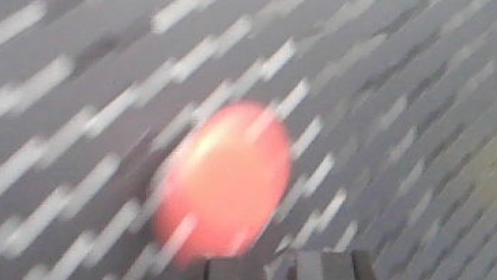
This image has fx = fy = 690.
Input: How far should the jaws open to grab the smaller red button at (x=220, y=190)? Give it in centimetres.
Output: 3.7 cm.
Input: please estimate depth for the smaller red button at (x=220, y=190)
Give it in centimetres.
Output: 20.7 cm.
